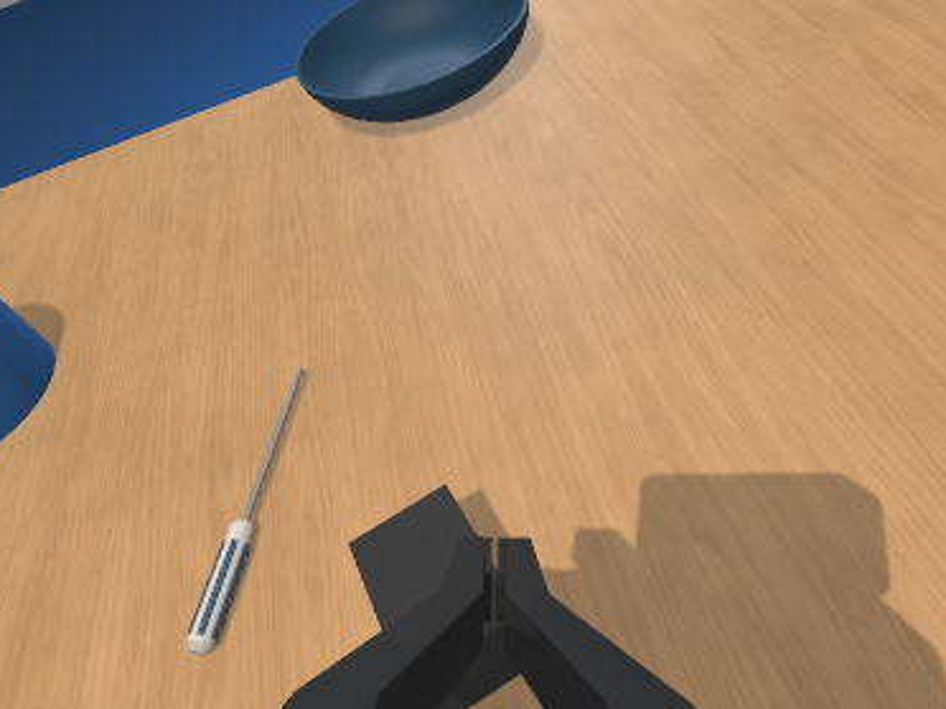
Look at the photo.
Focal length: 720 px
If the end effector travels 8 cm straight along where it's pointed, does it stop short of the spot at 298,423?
Yes.
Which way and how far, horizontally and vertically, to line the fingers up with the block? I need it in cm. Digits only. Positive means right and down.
-2.6, 3.6
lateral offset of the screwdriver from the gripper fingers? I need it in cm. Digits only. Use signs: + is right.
-10.4
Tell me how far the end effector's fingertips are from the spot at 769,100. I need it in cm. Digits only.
34.6
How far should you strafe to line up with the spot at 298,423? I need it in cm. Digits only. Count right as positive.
-9.3
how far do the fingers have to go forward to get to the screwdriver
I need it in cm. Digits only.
13.9
